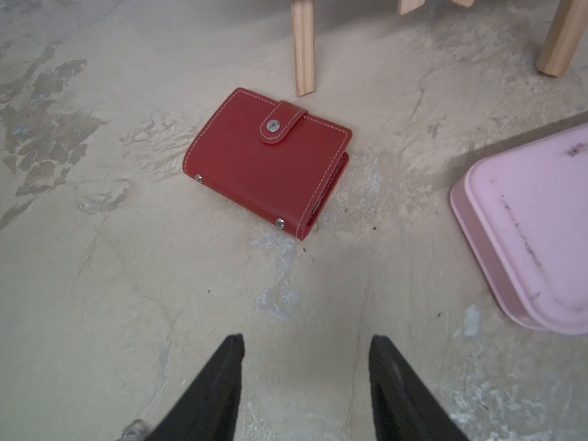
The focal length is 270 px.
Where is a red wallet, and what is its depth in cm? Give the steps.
Location: (266, 153)
Edge pixels: (240, 204), (296, 106)
Size in pixels = sqrt((296 - 240)^2 + (204 - 106)^2) = 113 px
Real size: about 8.0 cm
Distance from the camera = focal length * real size / size in pixels = 270 * 8.0 / 113 = 19.1 cm
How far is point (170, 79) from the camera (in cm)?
25.6
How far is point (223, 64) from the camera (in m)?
0.25
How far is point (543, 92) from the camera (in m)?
0.19
